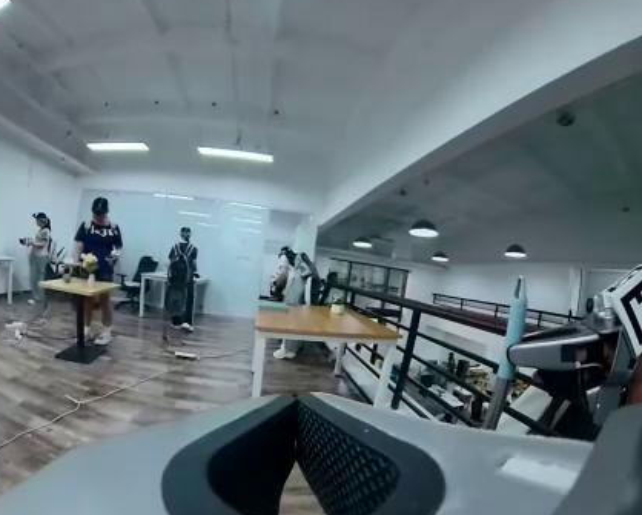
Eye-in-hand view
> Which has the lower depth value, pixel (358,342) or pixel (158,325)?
pixel (358,342)
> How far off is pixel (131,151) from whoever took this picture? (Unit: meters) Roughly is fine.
3.9
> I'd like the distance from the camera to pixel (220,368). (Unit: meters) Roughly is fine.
2.1
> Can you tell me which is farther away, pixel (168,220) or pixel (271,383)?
pixel (168,220)
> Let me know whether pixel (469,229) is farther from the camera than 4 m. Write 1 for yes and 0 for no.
1
